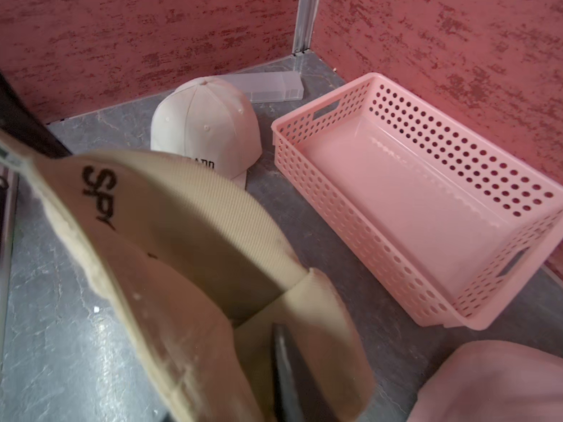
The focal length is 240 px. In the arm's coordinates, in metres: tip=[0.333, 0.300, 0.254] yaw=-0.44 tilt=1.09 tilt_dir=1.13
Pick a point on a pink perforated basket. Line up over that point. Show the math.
Pink perforated basket: pixel (449, 217)
Going straight down, the gripper lands at: (247, 373)
Gap right in the image ~ 0.320 m
Gap up in the image ~ 0.195 m
Image right, in the arm's axes = (cos(yaw), sin(yaw)) = (cos(-0.44), sin(-0.44)) = (0.905, -0.426)
Image up, in the arm's axes = (-sin(yaw), cos(yaw)) = (0.426, 0.905)
Move = gap right * image right + gap up * image up = 0.320 * (0.905, -0.426) + 0.195 * (0.426, 0.905) = (0.373, 0.040) m
Target = tip + move = (0.333, 0.300) + (0.373, 0.040) = (0.706, 0.340) m
Length of the move = sqrt(0.373**2 + 0.040**2) = 0.375 m
Lined up to begin with (within 0.02 m)? 0.375 >= 0.02, so no
